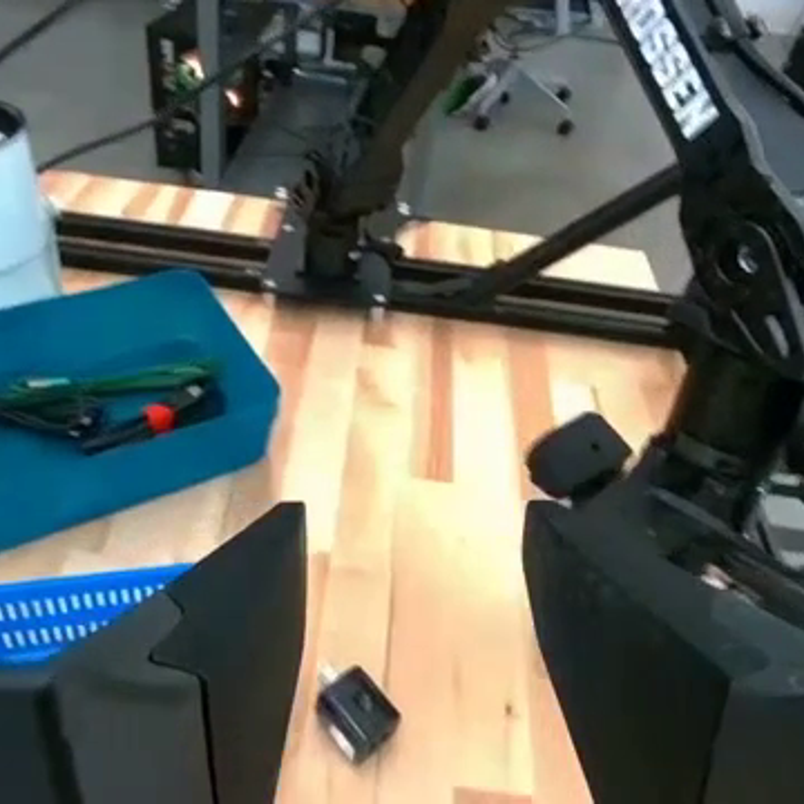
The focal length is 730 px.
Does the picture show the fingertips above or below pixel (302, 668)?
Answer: In the picture, the fingertips are above pixel (302, 668).
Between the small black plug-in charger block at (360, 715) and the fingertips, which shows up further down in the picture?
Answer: In the picture, the small black plug-in charger block at (360, 715) appears further down.
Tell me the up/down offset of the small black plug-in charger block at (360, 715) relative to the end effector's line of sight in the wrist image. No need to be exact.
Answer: Move 24 centimetres down.
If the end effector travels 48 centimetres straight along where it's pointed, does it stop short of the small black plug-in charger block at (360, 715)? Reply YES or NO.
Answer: NO
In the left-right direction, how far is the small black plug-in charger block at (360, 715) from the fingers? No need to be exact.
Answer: It's 1 centimetre left.
